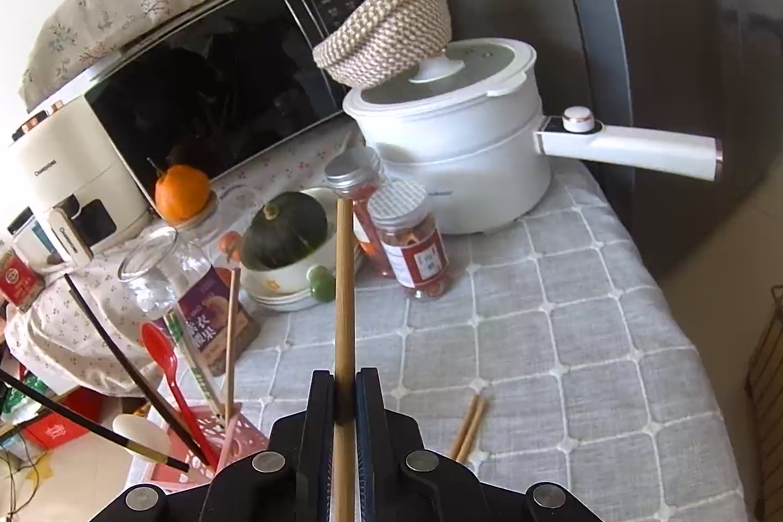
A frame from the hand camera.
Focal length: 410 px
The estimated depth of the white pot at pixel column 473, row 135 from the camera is 15 inches.
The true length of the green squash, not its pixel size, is 5 inches.
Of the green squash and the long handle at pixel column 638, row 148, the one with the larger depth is the green squash.
